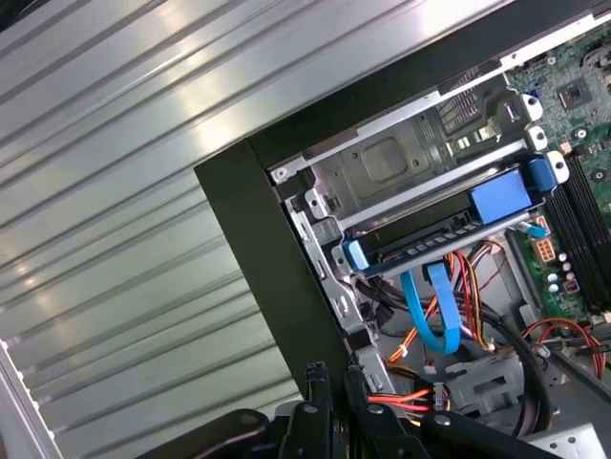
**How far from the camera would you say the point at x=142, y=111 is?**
approximately 38.8 cm

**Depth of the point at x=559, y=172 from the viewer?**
approximately 19.6 cm

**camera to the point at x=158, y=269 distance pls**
approximately 40.7 cm

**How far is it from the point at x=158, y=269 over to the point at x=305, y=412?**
approximately 33.6 cm

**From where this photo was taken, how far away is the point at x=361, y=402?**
approximately 12.5 cm

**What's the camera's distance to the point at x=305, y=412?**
approximately 11.2 cm

